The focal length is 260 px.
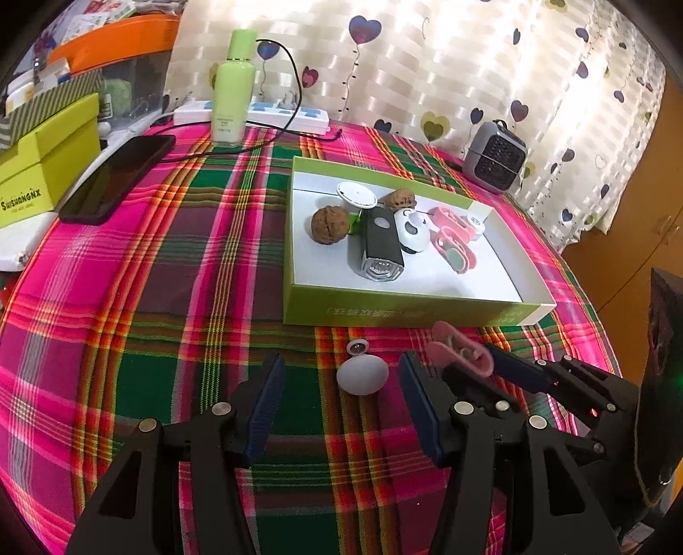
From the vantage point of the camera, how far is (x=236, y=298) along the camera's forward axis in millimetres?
147

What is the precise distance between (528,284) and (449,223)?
10.8cm

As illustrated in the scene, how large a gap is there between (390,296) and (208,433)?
0.105m

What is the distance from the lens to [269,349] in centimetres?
13.3

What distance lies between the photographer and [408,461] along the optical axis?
0.371 ft

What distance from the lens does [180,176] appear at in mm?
206

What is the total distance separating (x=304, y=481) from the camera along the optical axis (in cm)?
9.6

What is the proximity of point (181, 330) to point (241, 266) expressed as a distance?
0.058 metres

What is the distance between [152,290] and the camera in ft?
0.432

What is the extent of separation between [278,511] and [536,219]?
109.6cm

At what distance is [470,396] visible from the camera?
0.396 feet

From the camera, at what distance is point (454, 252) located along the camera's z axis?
0.217 metres

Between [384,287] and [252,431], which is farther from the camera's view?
[384,287]

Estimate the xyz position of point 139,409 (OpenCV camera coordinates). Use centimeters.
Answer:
(-9.9, 5.8, 9.1)

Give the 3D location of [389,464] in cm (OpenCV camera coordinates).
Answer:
(2.5, 8.8, 11.0)

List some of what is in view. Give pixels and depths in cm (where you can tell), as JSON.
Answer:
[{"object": "grey mini heater", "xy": [494, 164], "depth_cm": 38.7}, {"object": "black phone", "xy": [115, 179]}, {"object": "clip", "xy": [459, 356], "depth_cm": 14.3}, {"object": "green bottle", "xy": [232, 85], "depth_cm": 20.5}, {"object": "black lamp", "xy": [379, 246], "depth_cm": 17.6}, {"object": "box", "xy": [384, 314], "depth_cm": 14.7}]

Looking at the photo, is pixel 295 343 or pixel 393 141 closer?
pixel 295 343

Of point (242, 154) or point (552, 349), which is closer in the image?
point (552, 349)
